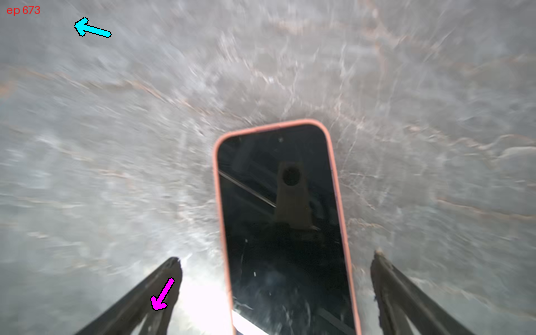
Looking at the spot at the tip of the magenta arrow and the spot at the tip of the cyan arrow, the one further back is the spot at the tip of the cyan arrow.
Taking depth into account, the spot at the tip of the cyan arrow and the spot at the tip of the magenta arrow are 19 centimeters apart.
